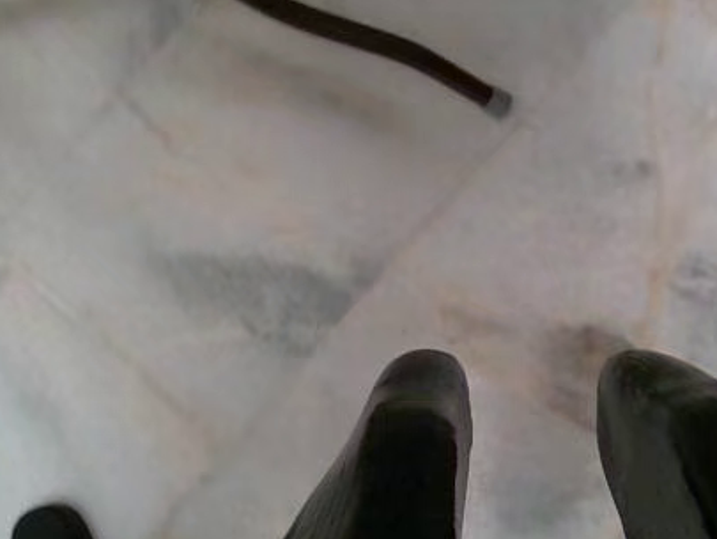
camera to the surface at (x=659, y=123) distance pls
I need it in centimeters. 70.0 cm
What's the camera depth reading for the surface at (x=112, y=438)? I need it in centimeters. 67.8 cm
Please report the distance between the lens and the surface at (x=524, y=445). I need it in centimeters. 64.3 cm
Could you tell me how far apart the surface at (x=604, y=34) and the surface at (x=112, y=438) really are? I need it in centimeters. 62.3 cm
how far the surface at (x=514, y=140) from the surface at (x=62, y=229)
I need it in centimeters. 44.8 cm
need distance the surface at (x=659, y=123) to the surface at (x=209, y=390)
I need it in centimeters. 50.9 cm
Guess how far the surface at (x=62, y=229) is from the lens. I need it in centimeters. 73.0 cm
